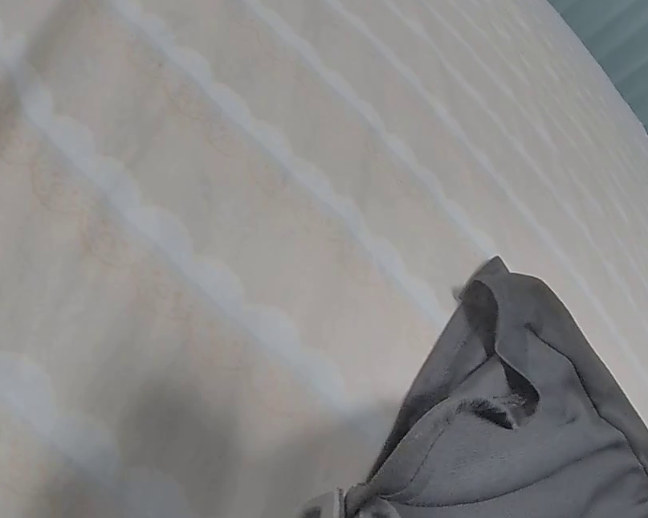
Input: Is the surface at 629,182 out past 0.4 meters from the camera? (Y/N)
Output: Y.
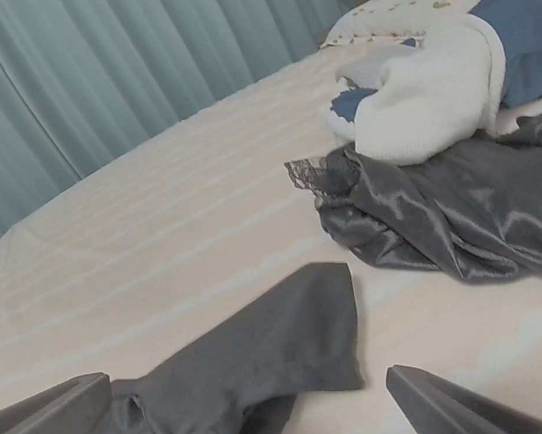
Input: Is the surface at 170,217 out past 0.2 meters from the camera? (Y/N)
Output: Y.
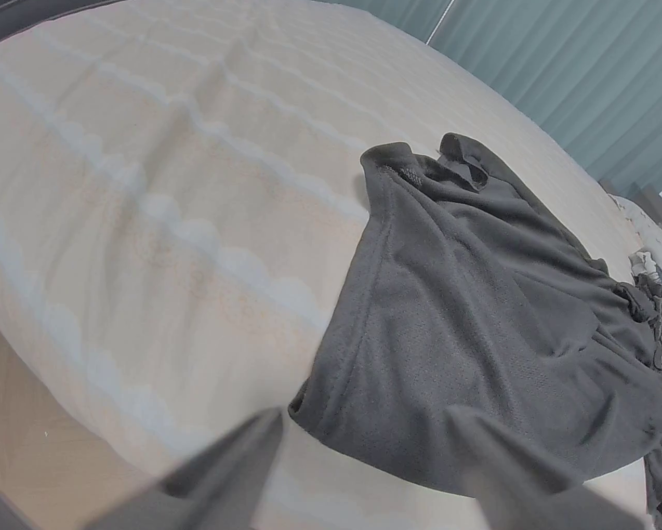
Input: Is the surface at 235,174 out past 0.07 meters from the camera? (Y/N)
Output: Y.
